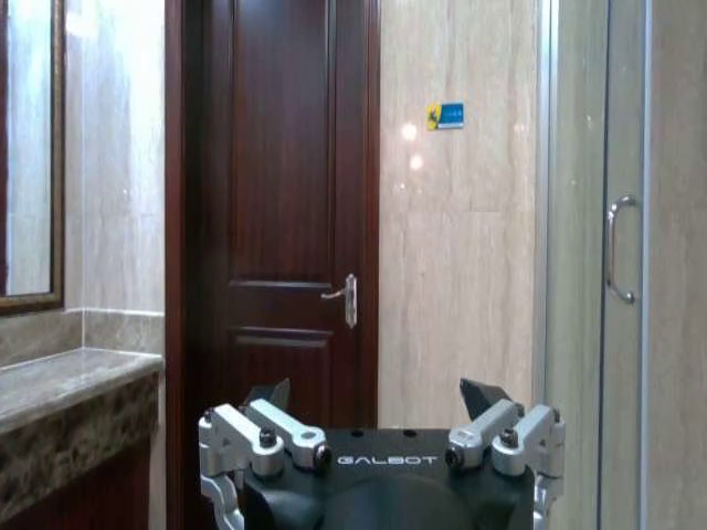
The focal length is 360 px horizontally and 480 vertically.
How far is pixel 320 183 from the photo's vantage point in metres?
1.390

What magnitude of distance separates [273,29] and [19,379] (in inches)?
48.99

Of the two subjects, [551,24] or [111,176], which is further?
[111,176]

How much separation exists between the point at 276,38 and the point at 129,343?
3.538 ft

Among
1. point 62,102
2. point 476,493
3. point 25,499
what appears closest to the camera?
point 476,493

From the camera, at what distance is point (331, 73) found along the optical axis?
137.6 centimetres

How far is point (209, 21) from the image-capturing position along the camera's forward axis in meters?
1.470

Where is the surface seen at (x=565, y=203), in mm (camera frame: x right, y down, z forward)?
(654, -155, 1114)

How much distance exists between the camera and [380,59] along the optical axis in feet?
4.108

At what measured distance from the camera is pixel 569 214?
110.7 centimetres

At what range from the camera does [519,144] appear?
1173mm

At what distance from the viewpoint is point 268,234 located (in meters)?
1.428

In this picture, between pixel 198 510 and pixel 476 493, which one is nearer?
pixel 476 493

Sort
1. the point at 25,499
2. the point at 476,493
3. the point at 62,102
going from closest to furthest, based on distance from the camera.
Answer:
1. the point at 476,493
2. the point at 25,499
3. the point at 62,102

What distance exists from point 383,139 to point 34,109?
1.399 meters

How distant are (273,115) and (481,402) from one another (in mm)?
1401

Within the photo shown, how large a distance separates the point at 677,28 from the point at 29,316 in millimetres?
2165

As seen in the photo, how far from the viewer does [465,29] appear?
120.5 cm

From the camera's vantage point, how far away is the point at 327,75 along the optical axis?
1380mm

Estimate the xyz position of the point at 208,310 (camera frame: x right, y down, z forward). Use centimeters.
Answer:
(-60.6, 12.6, 146.6)

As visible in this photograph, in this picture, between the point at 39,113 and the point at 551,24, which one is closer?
the point at 551,24

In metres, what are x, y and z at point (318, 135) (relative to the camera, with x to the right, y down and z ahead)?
(-0.145, -0.392, 1.391)

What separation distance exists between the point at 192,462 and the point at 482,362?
1148 mm
